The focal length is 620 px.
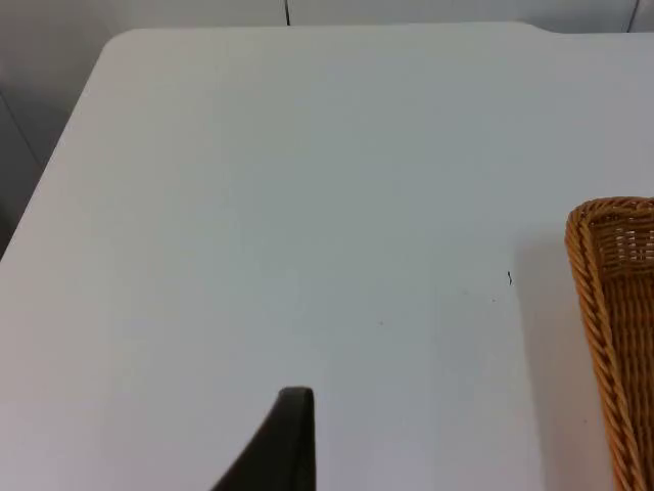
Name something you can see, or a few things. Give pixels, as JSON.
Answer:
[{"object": "wicker basket", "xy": [613, 308]}]

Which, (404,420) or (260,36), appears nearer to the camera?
(404,420)

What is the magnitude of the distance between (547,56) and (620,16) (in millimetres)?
125

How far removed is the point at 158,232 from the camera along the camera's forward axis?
1.765 feet

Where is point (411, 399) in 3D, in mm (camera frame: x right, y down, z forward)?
(55, 97, 429)

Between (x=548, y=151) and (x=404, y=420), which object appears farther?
(x=548, y=151)

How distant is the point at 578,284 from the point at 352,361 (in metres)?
0.161

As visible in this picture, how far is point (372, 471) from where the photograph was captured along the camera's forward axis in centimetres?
39.8

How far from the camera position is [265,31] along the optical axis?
0.742 metres

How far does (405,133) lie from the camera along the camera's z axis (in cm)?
61.1

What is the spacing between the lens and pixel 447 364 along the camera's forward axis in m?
0.444

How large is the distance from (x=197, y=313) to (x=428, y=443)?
0.646 feet

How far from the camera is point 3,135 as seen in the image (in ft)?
2.867

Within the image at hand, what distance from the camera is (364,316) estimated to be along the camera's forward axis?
473 millimetres

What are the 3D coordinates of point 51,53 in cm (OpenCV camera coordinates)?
(-34.5, -25.0, 78.1)

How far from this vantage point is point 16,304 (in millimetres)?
494

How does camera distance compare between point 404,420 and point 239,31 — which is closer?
point 404,420

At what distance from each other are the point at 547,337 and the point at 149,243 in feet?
1.066
